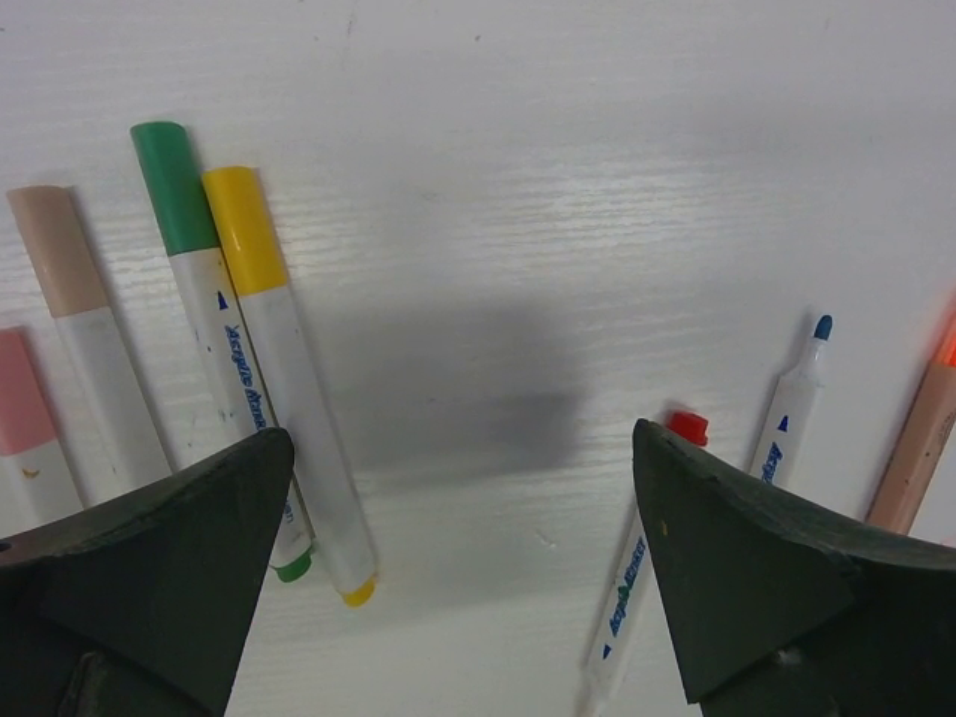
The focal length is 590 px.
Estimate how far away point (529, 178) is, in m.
0.154
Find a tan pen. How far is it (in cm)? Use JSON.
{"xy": [928, 426], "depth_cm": 18.1}
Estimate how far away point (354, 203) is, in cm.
15.0
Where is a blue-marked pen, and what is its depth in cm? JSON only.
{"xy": [801, 384], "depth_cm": 17.3}
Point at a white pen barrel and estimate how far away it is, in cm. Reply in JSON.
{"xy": [284, 354], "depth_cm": 15.5}
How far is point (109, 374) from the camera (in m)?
0.145
